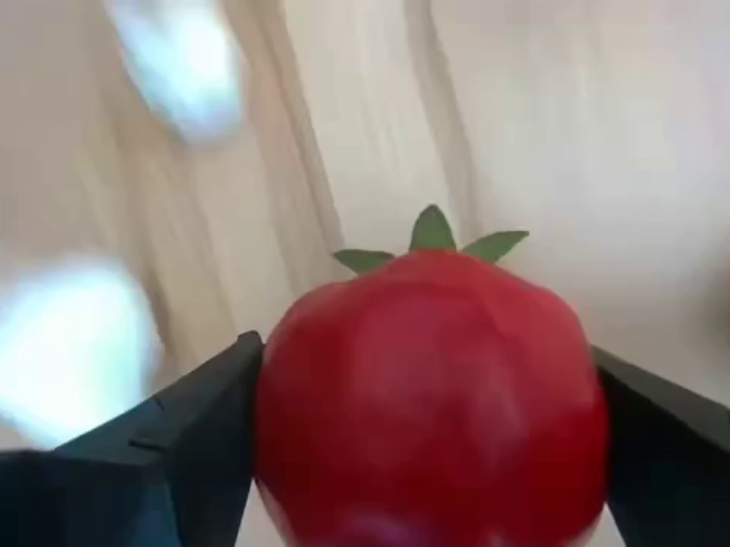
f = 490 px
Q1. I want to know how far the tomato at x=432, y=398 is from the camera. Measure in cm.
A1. Approximately 7.2 cm.

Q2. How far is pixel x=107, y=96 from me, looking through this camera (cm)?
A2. Approximately 18.2 cm.

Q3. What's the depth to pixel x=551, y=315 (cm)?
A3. Approximately 8.3 cm.

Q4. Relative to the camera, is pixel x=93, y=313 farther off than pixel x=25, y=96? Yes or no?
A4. No.

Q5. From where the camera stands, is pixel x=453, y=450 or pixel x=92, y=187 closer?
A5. Pixel x=453, y=450.

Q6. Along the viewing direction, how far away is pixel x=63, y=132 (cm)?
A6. Approximately 18.7 cm.

